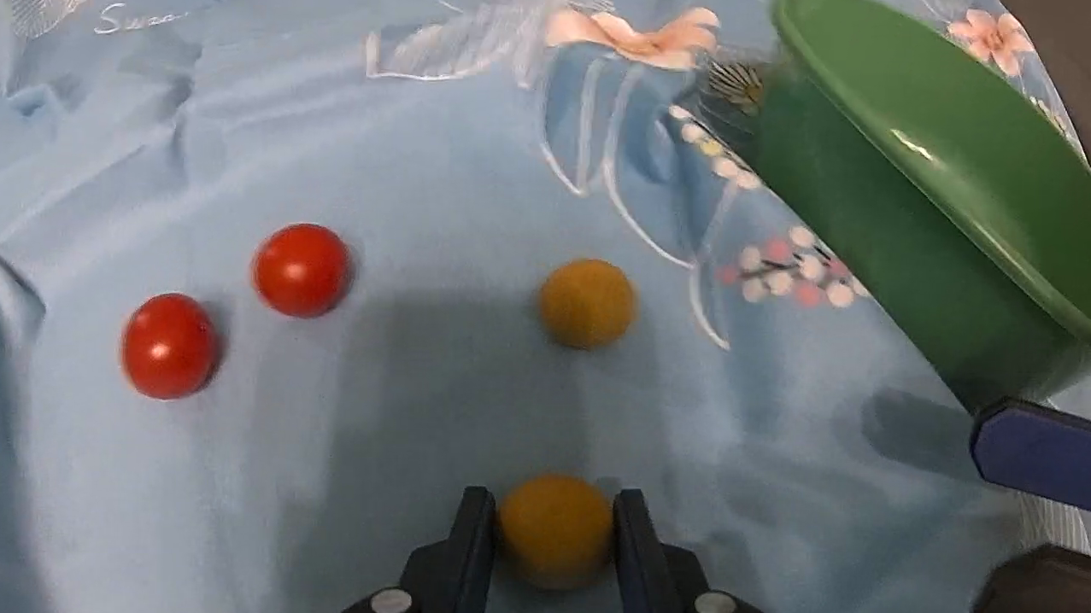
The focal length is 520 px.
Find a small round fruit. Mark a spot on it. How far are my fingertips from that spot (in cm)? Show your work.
Where the fingertips would meet: at (559, 509), depth: about 13.1 cm
Small round fruit: at (554, 528), depth: about 10.6 cm
Ahead = object depth - fingertip depth = 10.6 - 13.1 = -2.5 cm
Right of the fingertips: about -0.1 cm
Down from the fingertips: about -0.3 cm
Distance = sqrt(ahead^2 + right^2 + down^2) = sqrt((-2.5)^2 + (-0.1)^2 + (-0.3)^2) = 2.5 cm
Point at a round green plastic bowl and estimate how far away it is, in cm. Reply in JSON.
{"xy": [943, 217], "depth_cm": 10.2}
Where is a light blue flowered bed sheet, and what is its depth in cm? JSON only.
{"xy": [302, 157], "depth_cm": 17.4}
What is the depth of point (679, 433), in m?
0.142
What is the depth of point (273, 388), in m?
0.136
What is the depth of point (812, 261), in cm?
13.8
